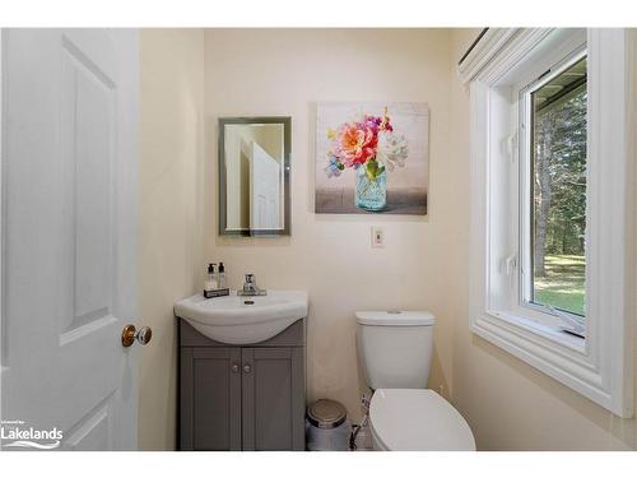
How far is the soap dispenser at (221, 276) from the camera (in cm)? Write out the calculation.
Edge pixels: (220, 261), (222, 288)
Physical size ≈ 13.7 cm
Size in pixels = √((222 − 220)² + (288 − 261)²) = 27 px
Focal length ≈ 290 px
Distance = focal length × physical size / size in pixels = 290 × 13.7 / 27 = 147.1 cm
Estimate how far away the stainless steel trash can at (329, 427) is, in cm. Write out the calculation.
Edge pixels: (328, 398), (328, 451)
Physical size ≈ 24.2 cm
Size in pixels = 451 − 398 = 53 px
Distance = focal length × physical size / size in pixels = 290 × 24.2 / 53 = 132.4 cm
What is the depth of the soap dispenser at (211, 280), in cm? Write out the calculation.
Edge pixels: (214, 263), (209, 297)
Physical size ≈ 17.0 cm
Size in pixels = √((214 − 209)² + (297 − 263)²) = 34 px
Distance = focal length × physical size / size in pixels = 290 × 17.0 / 34 = 145.0 cm
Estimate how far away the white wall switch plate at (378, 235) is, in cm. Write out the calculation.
Edge pixels: (377, 226), (377, 247)
Physical size ≈ 10.7 cm
Size in pixels = 247 − 226 = 21 px
Distance = focal length × physical size / size in pixels = 290 × 10.7 / 21 = 147.8 cm
